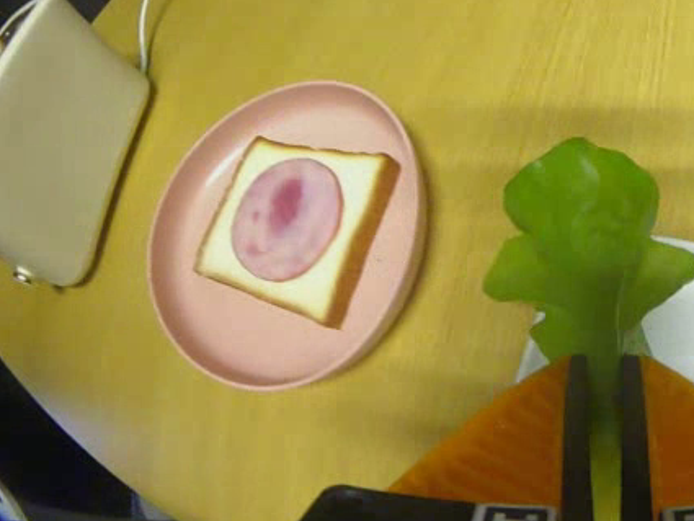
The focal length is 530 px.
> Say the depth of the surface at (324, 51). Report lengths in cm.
About 39 cm.
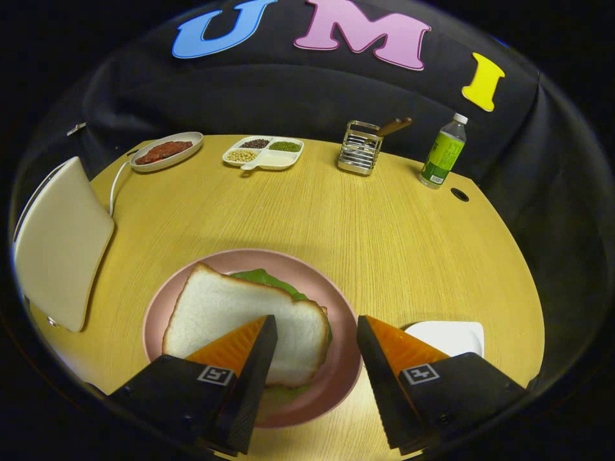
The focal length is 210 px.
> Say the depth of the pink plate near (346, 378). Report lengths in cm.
About 12 cm.
